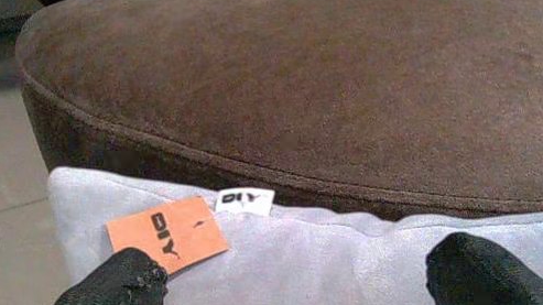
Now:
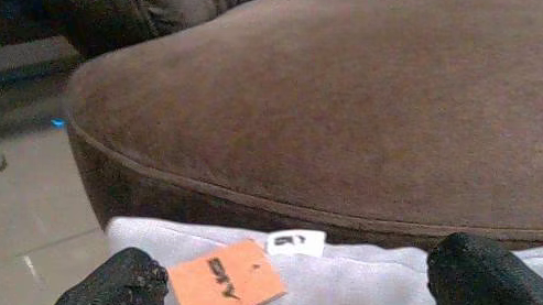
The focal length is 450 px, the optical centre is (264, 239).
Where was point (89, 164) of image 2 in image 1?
[40, 115]
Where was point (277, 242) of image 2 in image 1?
[224, 200]
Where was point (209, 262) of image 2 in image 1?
[152, 217]
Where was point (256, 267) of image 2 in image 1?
[200, 223]
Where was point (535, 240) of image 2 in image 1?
[492, 210]
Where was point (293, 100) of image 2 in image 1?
[254, 54]
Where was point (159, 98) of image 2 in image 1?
[113, 46]
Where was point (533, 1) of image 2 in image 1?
out of view
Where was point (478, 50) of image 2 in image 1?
[449, 14]
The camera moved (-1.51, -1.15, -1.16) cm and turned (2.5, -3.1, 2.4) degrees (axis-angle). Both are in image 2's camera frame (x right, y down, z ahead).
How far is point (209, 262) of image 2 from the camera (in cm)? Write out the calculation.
Match in image 1: (152, 217)
Lens distortion: small
With the camera's turn undone = (152, 217) rotated by (-2.5, 3.1, -2.4) degrees = (177, 241)
Disparity in x = 177 - 209 = -32 px
Pixels from centre = 177 - 264 = -87 px
Depth = (focal length · move right - pixels from centre · move ahead) / disparity = (450 · (-1.51) - (-87) · (-1.16)) / (-32) = (-679.5 - 100.92) / (-32) = -780.42 / (-32) = 24.4 cm
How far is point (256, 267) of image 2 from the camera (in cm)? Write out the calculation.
Match in image 1: (200, 223)
Lens distortion: small
With the camera's turn undone = (200, 223) rotated by (-2.5, 3.1, -2.4) degrees = (224, 245)
Disparity in x = 224 - 256 = -32 px
Pixels from centre = 224 - 264 = -40 px
Depth = (focal length · move right - pixels from centre · move ahead) / disparity = (450 · (-1.51) - (-40) · (-1.16)) / (-32) = (-679.5 - 46.4) / (-32) = -725.9 / (-32) = 22.7 cm
